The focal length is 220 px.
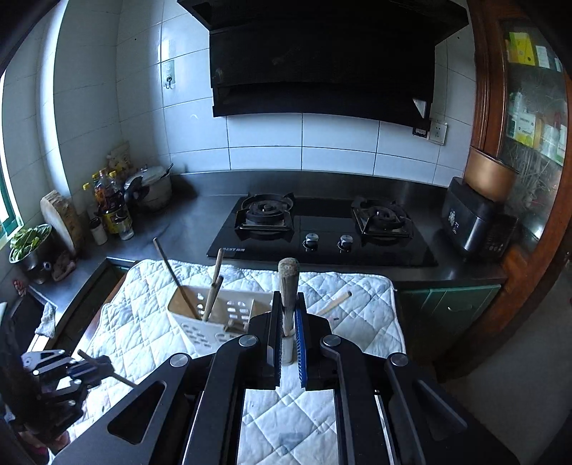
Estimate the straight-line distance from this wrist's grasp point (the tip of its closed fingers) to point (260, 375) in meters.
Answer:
0.06

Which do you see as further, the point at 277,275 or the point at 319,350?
the point at 277,275

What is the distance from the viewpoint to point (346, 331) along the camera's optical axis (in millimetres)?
414

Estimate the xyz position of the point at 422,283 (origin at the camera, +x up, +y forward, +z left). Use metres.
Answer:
(-0.116, 0.554, -0.405)

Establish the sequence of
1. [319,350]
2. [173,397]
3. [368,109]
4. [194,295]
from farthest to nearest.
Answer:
[368,109] > [194,295] > [319,350] > [173,397]

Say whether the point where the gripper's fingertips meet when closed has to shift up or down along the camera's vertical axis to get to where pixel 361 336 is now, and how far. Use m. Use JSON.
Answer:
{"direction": "down", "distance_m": 0.151}

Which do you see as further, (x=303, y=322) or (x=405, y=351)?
(x=405, y=351)

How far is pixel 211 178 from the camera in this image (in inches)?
38.31

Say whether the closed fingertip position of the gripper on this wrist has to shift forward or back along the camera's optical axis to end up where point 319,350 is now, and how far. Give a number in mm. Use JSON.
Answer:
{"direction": "back", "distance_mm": 52}

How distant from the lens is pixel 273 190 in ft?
3.24

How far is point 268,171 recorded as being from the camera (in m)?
0.94

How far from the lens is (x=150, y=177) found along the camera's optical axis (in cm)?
81.2

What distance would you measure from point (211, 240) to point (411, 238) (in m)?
0.71

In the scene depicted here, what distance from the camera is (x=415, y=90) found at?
589mm

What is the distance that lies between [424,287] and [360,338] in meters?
0.32

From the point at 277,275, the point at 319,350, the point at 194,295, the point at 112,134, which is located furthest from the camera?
the point at 112,134

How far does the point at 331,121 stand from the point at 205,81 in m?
0.58

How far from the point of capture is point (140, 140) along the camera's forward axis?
889mm

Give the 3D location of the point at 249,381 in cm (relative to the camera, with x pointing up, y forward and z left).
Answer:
(-4.9, 6.6, 1.2)

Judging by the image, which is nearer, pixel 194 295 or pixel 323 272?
pixel 194 295

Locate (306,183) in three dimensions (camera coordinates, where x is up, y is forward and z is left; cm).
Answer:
(26.6, 95.2, -9.6)

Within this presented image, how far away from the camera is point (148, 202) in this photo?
85.4cm

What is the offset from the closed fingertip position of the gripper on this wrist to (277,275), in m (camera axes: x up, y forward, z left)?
(-0.043, 0.423, 0.021)

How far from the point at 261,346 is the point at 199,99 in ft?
3.42

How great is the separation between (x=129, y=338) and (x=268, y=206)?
62.8 centimetres

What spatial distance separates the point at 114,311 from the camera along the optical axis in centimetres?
41.5

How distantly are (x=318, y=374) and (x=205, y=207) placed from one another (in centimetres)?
94.5
